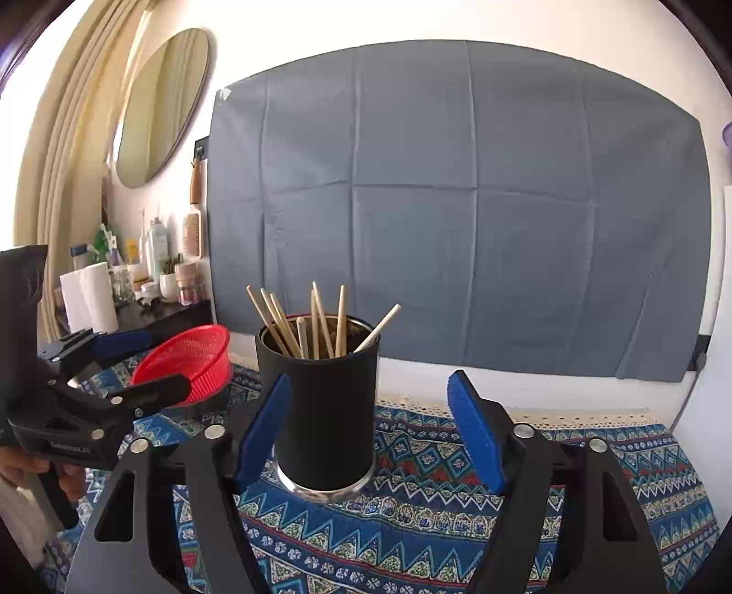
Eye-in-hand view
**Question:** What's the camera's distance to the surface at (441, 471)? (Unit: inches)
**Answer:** 10.5

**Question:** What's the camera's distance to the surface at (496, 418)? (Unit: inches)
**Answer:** 3.2

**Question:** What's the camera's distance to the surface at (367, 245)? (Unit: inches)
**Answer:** 18.3

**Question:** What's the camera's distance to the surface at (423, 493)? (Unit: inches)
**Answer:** 9.3

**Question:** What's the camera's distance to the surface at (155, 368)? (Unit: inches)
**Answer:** 14.1

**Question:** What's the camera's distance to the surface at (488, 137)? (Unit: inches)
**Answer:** 14.0

